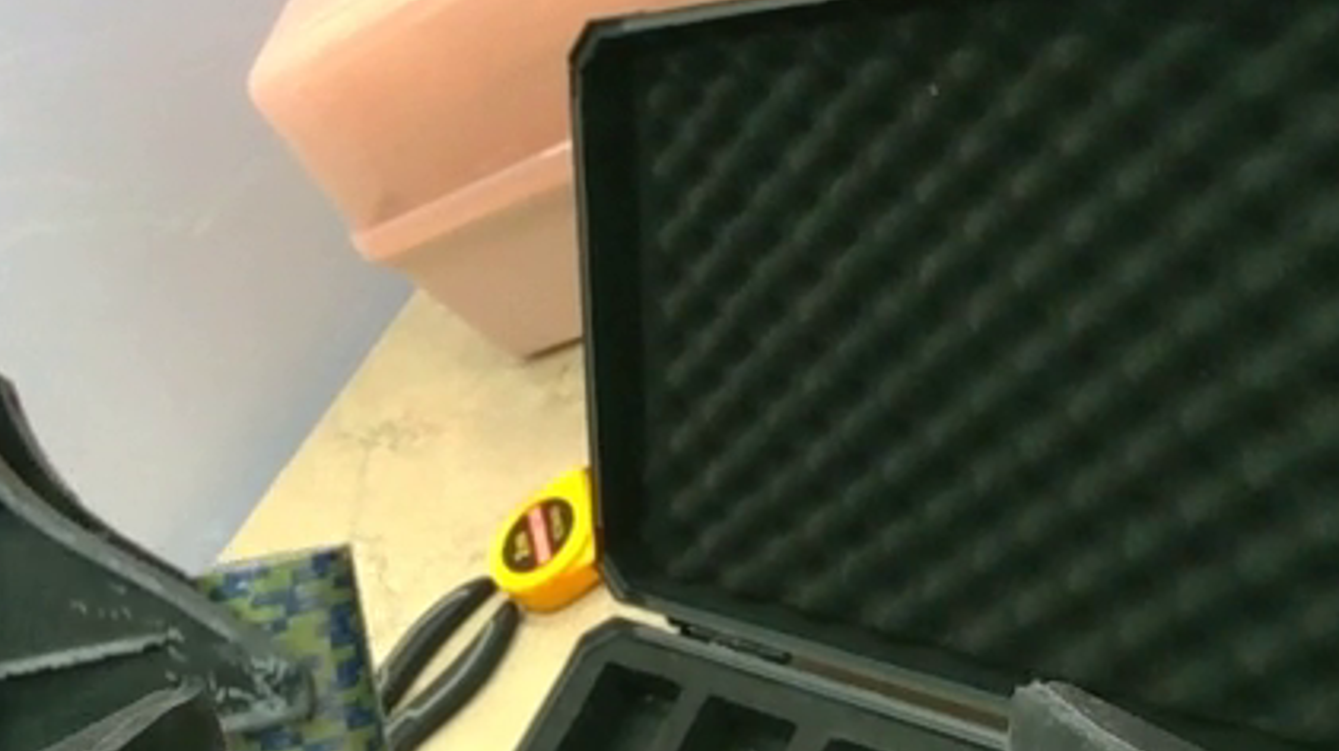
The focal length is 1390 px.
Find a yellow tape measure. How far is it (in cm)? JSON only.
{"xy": [539, 552], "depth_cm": 61.4}
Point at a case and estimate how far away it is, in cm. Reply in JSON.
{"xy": [1168, 265], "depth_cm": 35.6}
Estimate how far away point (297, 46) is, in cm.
62.1
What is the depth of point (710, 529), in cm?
49.7
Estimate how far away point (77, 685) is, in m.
0.307
